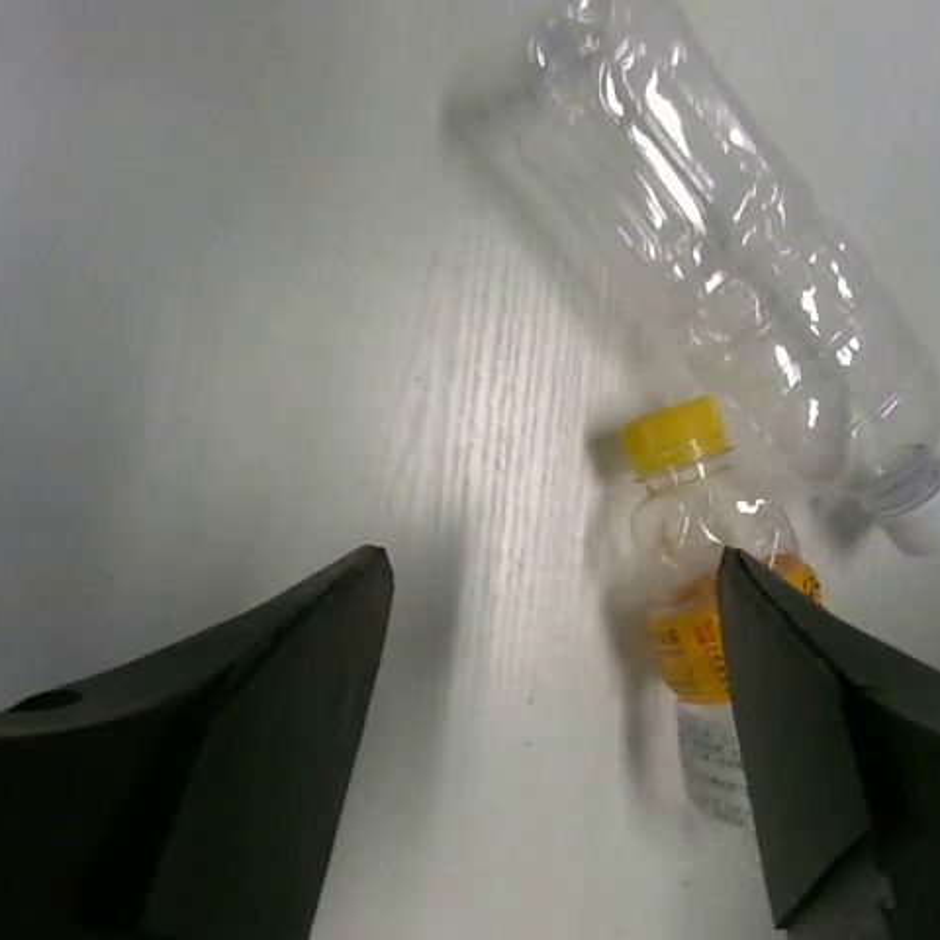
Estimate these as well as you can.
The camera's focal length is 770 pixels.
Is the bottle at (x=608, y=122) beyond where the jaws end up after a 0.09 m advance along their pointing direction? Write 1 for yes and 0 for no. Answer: 1
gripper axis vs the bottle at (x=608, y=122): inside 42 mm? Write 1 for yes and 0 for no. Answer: 1
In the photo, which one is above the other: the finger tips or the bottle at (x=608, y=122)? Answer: the bottle at (x=608, y=122)
